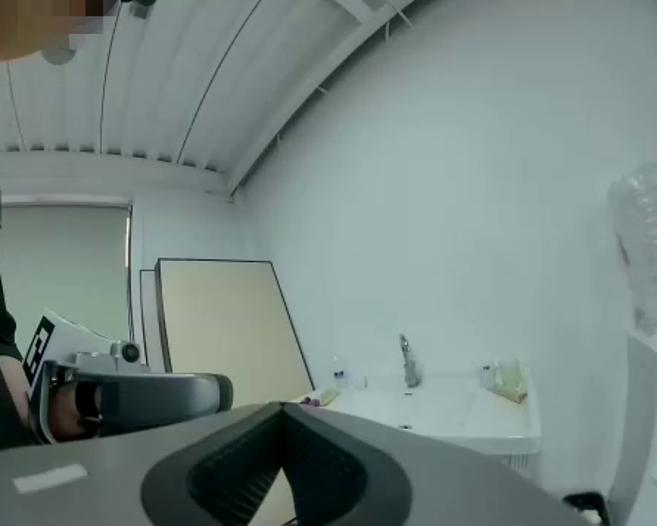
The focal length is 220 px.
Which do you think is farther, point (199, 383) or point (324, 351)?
point (324, 351)

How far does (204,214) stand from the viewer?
1.910 m

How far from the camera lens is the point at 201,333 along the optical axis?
1122 mm

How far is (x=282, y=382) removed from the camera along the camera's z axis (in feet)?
4.268

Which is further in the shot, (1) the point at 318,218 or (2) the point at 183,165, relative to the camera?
(2) the point at 183,165

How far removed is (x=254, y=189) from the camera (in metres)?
2.080

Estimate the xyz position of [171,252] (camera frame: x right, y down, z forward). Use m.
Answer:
(-1.247, -0.117, 1.529)

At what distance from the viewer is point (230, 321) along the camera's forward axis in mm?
1294

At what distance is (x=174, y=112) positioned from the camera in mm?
1319

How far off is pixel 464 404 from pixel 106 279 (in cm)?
234.3

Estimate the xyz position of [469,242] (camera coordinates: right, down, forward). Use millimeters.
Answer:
(600, -99, 911)

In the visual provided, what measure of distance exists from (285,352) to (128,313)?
1.235 m

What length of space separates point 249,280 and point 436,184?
1317 mm

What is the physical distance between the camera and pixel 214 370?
1.060 m

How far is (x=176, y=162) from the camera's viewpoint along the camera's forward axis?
1.784 m

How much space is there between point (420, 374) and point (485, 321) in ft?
1.272

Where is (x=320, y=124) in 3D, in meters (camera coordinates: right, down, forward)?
(-0.030, -1.003, 1.524)

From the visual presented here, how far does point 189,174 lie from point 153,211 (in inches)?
21.27

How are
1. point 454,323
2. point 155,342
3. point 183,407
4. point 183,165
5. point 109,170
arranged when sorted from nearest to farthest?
point 183,407
point 454,323
point 155,342
point 109,170
point 183,165

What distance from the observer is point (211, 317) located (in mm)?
1221

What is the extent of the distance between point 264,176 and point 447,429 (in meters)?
2.192

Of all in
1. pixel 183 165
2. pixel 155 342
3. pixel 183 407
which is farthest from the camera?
pixel 183 165

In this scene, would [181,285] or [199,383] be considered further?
[181,285]
